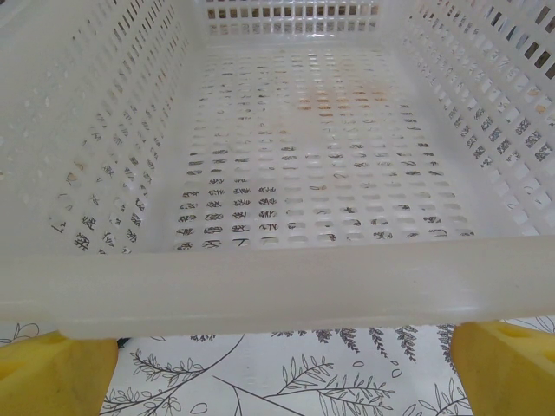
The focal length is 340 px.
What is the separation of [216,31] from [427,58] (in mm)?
196

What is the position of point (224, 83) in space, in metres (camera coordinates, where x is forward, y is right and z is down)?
(0.293, -0.048, -0.108)

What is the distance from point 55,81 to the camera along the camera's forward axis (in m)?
0.14

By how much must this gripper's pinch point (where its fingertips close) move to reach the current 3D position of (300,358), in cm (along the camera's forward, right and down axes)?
(6.1, 0.8, 3.3)

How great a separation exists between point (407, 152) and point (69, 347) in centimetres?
22.1

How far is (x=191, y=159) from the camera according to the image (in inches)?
9.11

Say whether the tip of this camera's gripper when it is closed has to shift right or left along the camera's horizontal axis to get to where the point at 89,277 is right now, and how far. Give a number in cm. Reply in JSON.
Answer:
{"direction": "left", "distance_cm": 3.7}

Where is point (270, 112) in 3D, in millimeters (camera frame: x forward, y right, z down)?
(266, -7, -75)

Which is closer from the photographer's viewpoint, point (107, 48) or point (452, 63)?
point (107, 48)

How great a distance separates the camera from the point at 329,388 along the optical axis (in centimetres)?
14.6

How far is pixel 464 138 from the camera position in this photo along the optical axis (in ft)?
0.74

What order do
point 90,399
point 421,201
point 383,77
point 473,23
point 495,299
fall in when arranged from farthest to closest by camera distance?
point 383,77
point 473,23
point 421,201
point 90,399
point 495,299

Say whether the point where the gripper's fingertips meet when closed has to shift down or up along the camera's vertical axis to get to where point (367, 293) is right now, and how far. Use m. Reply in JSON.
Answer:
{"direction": "up", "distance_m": 0.020}

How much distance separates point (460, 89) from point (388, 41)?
122 millimetres

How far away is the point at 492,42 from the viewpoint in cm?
21.1

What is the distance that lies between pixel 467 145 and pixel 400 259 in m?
0.19

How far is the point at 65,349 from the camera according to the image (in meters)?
0.07

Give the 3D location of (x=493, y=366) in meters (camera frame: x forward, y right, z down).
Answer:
(0.078, 0.050, 0.037)

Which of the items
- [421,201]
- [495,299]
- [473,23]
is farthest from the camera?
[473,23]

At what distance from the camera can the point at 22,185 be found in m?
0.11

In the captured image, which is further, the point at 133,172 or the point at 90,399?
the point at 133,172

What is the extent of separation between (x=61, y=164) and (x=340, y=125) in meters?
0.19

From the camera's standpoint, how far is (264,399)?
0.14m

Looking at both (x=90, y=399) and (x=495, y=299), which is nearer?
(x=495, y=299)

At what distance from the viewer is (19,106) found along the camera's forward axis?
117mm

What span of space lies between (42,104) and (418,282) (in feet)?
0.47

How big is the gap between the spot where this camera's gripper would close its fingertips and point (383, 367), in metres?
0.08
